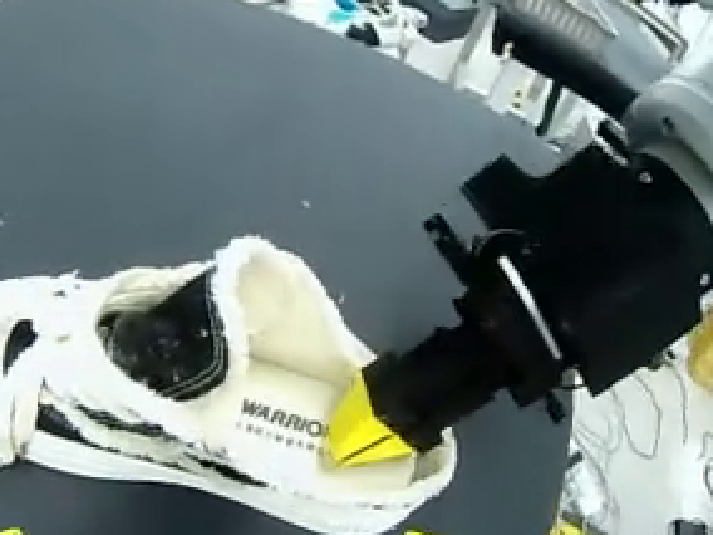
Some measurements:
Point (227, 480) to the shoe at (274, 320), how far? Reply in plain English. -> Just about 8.4 cm.
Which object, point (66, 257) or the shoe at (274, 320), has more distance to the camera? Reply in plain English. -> I'd go with point (66, 257).
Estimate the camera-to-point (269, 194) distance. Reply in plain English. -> 38.7 cm or so.
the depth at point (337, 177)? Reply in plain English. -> 42.8 cm, roughly.
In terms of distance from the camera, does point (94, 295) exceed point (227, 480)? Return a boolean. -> false
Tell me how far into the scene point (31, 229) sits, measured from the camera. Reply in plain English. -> I'd estimate 29.7 cm.
